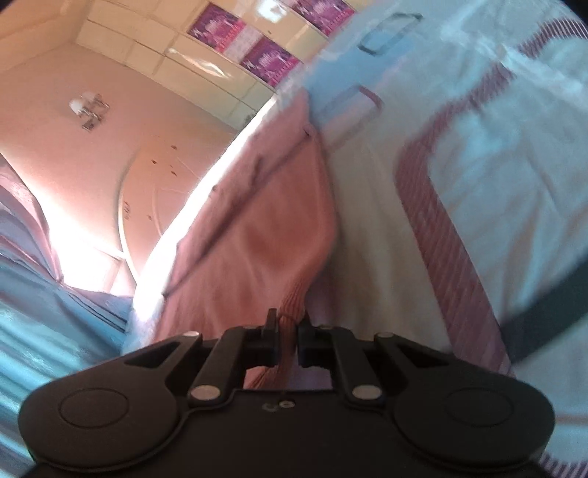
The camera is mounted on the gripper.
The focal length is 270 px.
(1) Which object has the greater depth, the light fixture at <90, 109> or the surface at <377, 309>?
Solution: The light fixture at <90, 109>.
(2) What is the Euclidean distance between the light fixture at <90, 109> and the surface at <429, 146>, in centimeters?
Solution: 207 cm.
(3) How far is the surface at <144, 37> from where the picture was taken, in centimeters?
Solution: 174 cm.
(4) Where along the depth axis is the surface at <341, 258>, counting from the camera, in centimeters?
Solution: 21 cm.
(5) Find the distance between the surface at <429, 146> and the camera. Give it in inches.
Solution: 7 in.
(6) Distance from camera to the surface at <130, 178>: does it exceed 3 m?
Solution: No.
